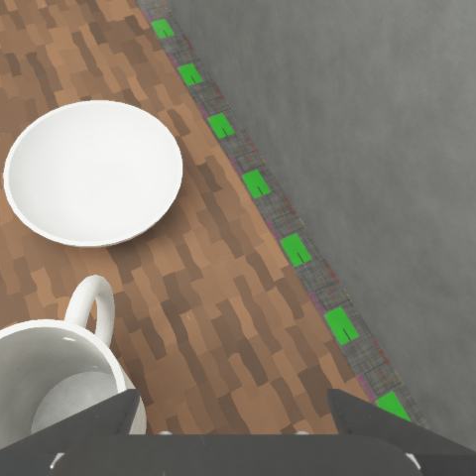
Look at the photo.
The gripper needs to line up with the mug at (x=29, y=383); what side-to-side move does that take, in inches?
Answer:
Left: 4.3 inches
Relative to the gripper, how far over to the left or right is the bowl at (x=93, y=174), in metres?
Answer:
Left: 0.107 metres
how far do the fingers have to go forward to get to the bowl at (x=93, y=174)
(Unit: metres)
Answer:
0.196 metres
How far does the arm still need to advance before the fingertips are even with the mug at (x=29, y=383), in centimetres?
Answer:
7.1 centimetres
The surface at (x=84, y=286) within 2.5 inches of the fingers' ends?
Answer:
No
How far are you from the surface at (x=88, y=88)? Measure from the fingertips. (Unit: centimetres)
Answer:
31.5 centimetres
